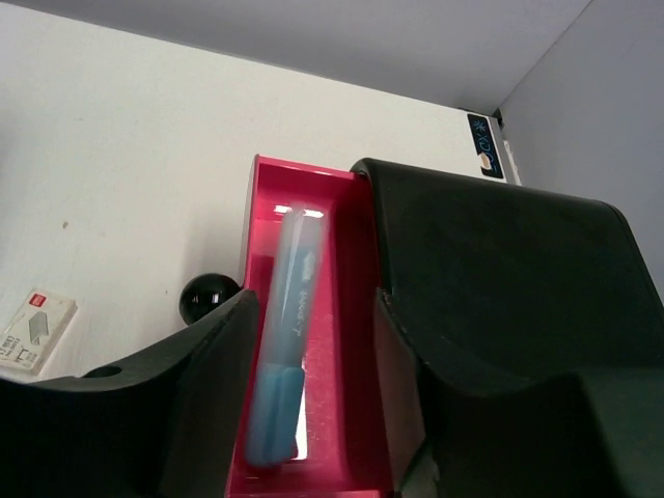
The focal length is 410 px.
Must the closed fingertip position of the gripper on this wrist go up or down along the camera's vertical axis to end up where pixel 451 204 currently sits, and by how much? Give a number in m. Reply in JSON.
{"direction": "up", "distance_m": 0.045}

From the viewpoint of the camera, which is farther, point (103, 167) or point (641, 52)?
point (641, 52)

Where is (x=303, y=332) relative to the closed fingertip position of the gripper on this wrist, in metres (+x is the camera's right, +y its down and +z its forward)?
(-0.006, 0.017, 0.025)

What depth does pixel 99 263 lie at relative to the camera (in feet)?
1.097

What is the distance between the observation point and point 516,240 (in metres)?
0.233

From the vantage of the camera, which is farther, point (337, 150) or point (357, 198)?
point (337, 150)

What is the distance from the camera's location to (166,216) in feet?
1.218

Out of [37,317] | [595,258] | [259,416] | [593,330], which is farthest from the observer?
[37,317]

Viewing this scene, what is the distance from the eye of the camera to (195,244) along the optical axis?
0.368 meters

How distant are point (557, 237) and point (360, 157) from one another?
27.7 centimetres

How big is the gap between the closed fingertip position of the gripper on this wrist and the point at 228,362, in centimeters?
4.6

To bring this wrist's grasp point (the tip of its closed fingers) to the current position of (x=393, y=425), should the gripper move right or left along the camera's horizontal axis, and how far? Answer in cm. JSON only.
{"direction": "right", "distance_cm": 2.3}

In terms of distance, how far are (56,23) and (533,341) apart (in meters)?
0.542

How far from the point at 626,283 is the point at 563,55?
0.408 metres

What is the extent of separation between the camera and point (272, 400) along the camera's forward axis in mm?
166

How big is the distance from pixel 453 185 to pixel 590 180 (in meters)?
0.320

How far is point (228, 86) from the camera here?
0.465m

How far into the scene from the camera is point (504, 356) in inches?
7.66

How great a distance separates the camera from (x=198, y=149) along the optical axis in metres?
0.414

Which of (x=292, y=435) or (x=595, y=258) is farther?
(x=595, y=258)

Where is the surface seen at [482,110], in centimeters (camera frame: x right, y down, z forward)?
(24.0, -23.1, 64.4)

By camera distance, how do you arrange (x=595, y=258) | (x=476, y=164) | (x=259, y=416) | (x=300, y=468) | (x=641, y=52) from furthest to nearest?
(x=476, y=164) > (x=641, y=52) > (x=595, y=258) > (x=300, y=468) > (x=259, y=416)

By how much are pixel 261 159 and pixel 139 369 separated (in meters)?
0.169

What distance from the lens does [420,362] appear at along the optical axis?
83mm

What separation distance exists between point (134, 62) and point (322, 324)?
15.30 inches

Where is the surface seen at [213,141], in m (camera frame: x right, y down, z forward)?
(-0.125, -0.119, 0.424)

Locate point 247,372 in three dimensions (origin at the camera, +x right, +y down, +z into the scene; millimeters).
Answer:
(-29, 40, 136)
